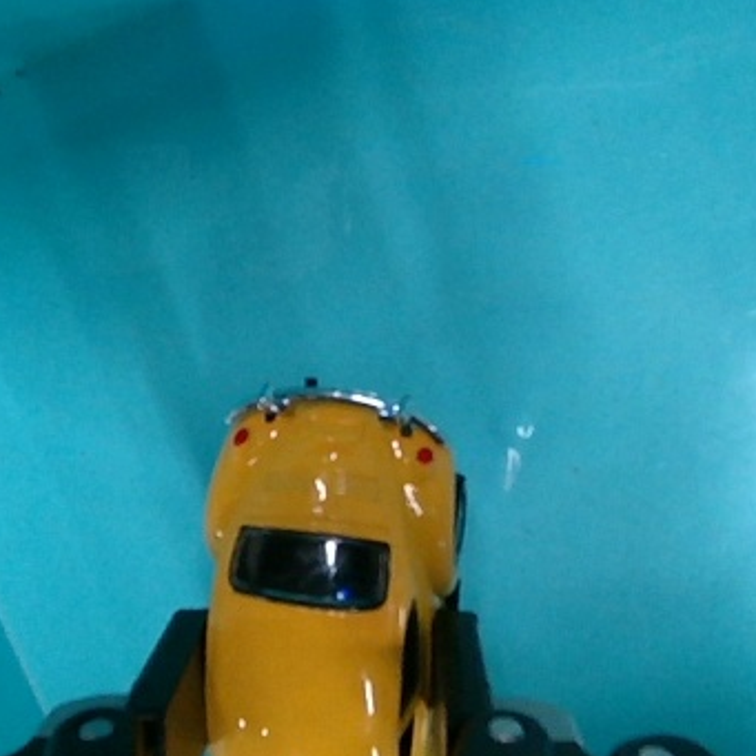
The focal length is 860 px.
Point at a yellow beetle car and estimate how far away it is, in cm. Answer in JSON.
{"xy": [338, 491], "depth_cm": 14.2}
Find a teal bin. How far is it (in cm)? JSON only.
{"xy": [648, 145], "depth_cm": 17.4}
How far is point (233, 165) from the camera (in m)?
0.19
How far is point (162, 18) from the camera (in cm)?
18.2
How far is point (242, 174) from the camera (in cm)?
19.0
